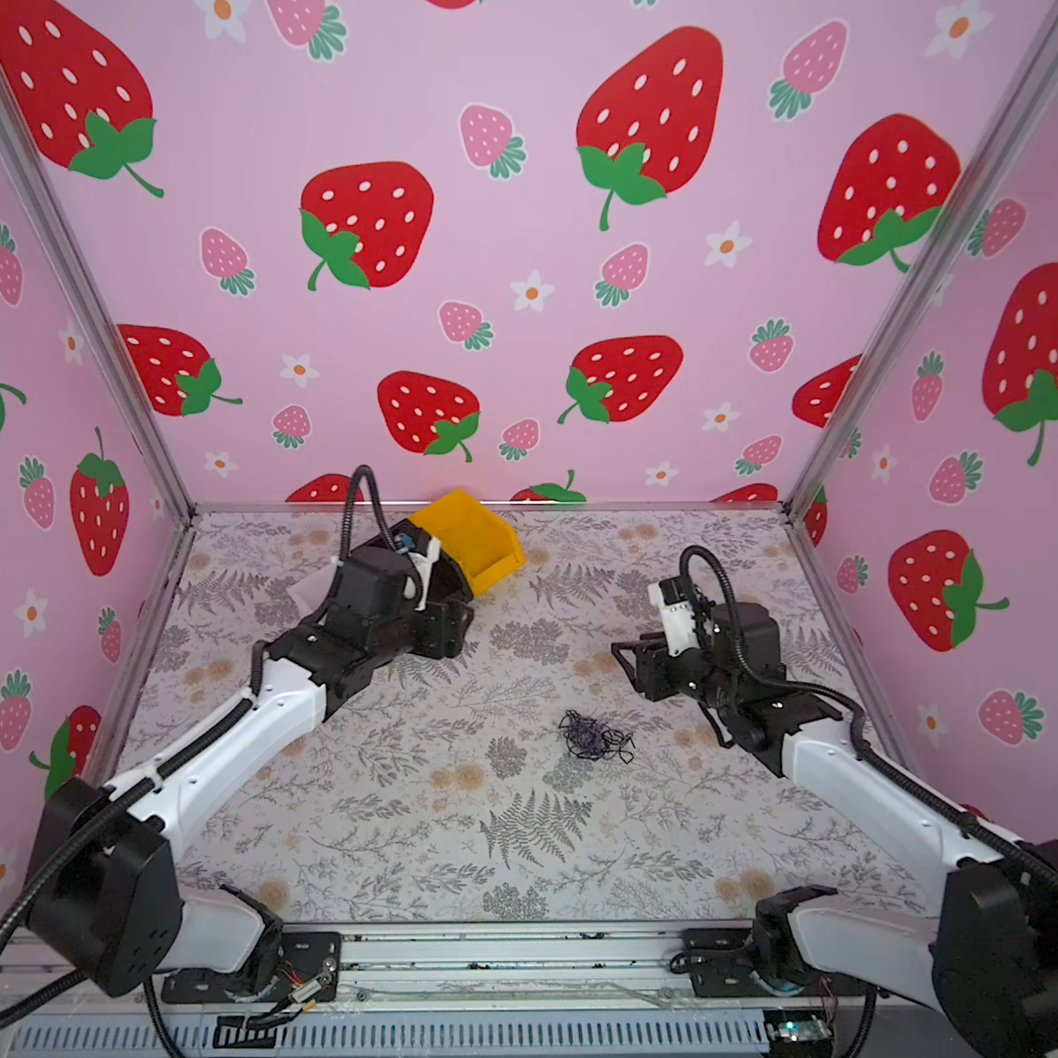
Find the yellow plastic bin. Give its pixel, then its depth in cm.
(488, 547), 110.4 cm
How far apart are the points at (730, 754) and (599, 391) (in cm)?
60.8
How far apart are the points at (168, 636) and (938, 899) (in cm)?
101.5
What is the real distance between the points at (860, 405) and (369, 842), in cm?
102.6
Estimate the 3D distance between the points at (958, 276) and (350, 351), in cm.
87.4
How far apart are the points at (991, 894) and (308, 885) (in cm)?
69.4
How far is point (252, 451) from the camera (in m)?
1.181
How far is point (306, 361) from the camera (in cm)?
103.7
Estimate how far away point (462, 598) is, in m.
1.055
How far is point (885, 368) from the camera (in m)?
1.008
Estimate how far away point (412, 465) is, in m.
1.192
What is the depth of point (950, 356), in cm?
90.1
